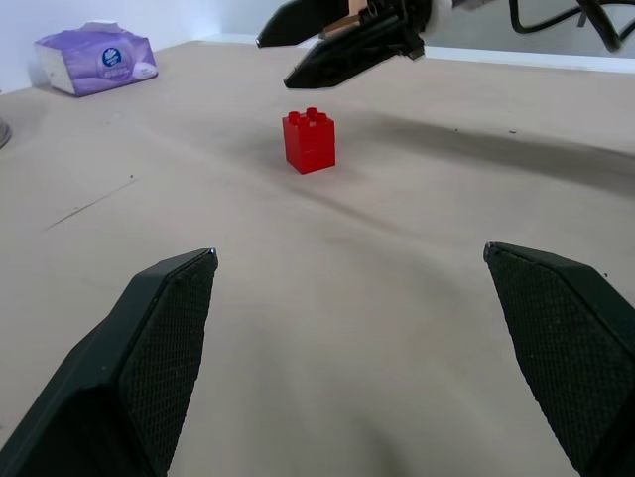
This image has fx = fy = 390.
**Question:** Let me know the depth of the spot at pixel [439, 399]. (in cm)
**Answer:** 14.2 cm

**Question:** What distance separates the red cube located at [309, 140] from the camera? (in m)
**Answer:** 0.291 m

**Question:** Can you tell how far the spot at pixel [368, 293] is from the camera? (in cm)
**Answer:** 19.3 cm

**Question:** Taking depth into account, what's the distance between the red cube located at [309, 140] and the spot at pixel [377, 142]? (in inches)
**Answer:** 3.0 in

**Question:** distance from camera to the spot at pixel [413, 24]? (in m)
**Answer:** 0.239 m

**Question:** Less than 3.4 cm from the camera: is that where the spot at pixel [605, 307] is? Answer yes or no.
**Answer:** no

